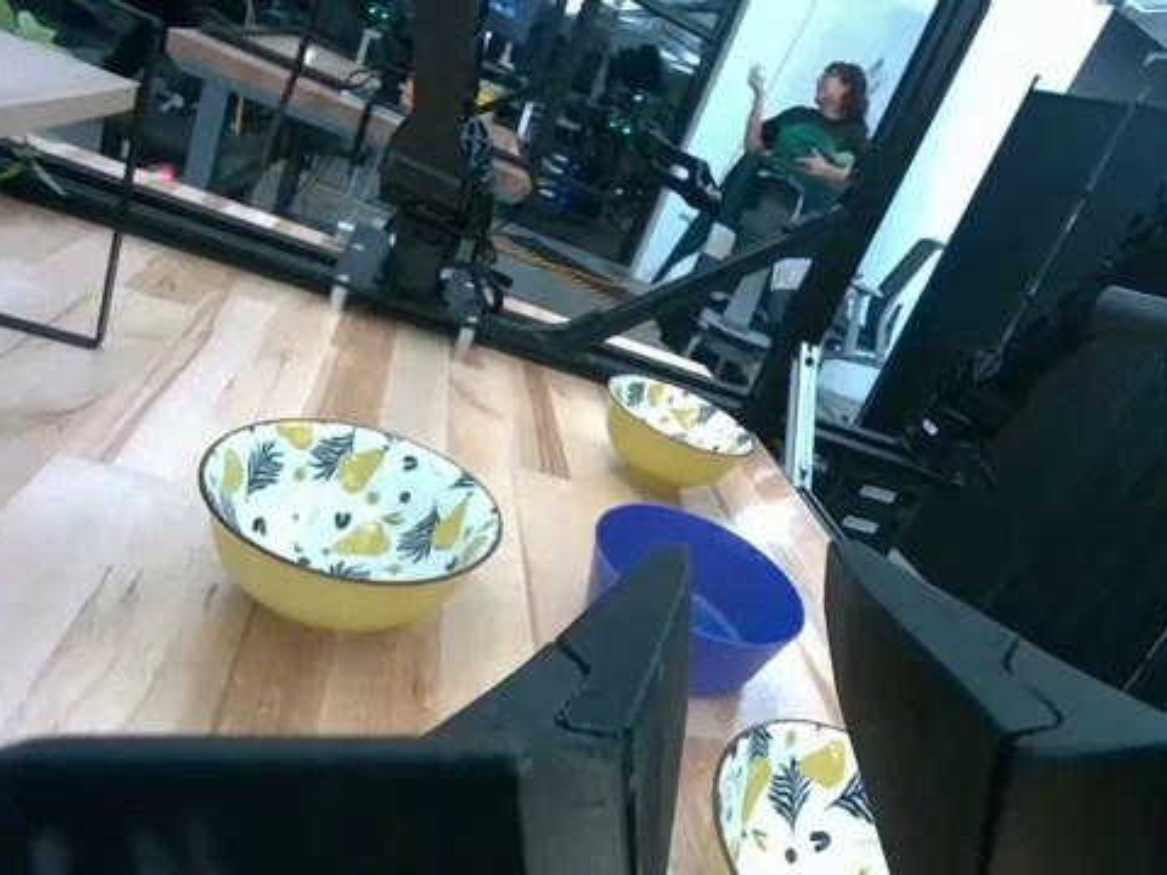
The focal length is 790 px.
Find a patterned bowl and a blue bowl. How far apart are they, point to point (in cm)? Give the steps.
Patterned bowl: at (356, 518), depth: about 38.5 cm
Blue bowl: at (750, 616), depth: about 46.1 cm
Gap across the image: about 20.8 cm
Depth gap = 46.1 - 38.5 = 7.6 cm
Total distance = sqrt(gap across the image^2 + depth gap^2) = sqrt(20.8^2 + 7.6^2) = 22.1 cm
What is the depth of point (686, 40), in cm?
416.5
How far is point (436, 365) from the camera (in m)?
0.656
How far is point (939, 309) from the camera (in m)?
3.139
